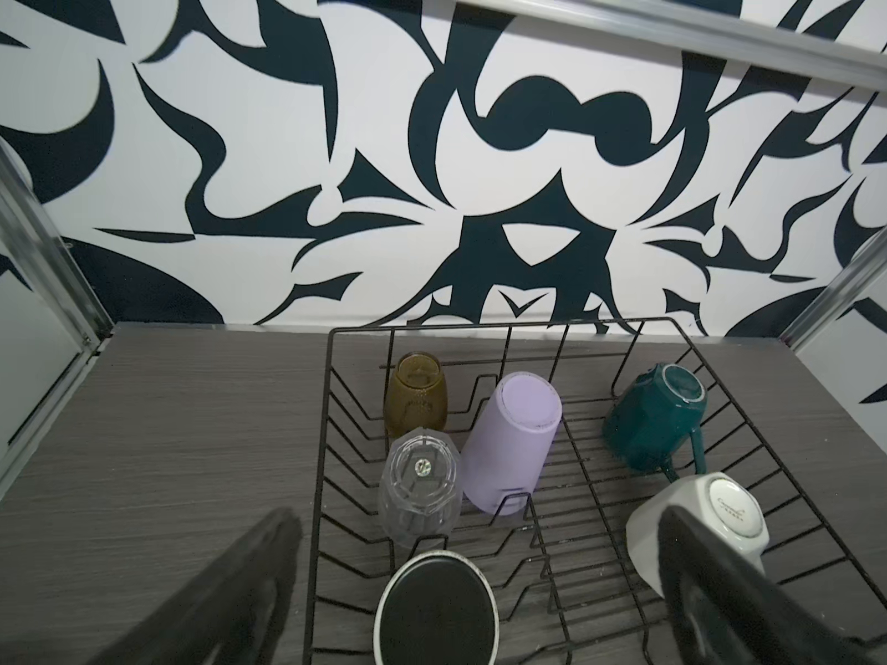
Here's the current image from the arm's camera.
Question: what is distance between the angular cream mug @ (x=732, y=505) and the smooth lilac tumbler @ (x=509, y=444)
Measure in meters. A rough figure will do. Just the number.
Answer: 0.20

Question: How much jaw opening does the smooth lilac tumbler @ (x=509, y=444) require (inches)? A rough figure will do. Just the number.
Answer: 3

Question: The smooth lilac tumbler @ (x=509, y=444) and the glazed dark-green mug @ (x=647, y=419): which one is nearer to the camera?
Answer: smooth lilac tumbler

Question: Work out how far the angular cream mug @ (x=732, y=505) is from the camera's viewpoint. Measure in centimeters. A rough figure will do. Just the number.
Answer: 32

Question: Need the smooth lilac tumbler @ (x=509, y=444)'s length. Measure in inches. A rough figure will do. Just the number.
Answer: 6

